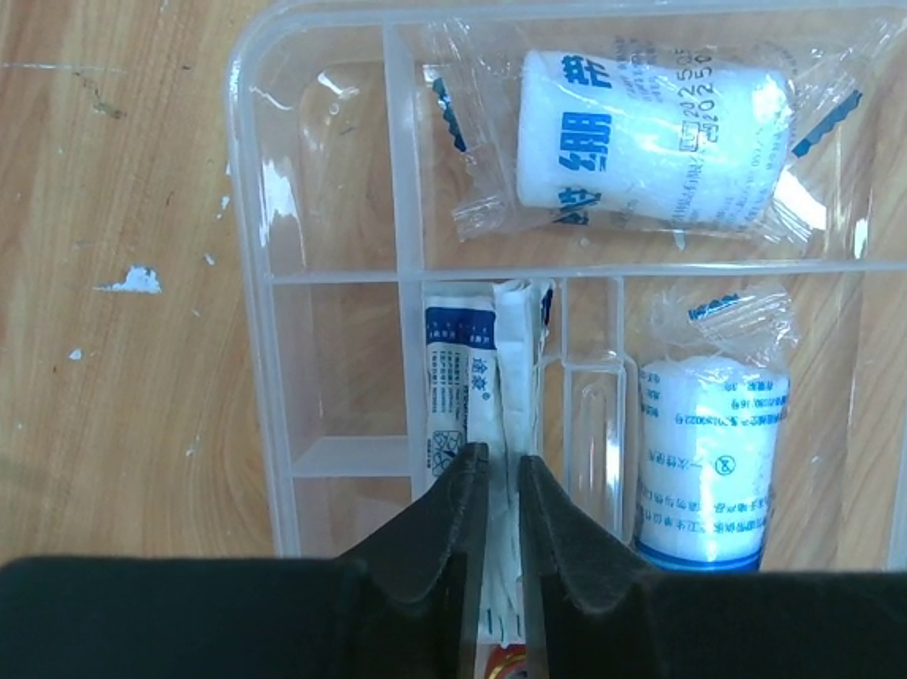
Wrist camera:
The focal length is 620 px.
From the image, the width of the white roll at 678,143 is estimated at 2.8 cm.
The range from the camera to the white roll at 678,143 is 11.9 cm.
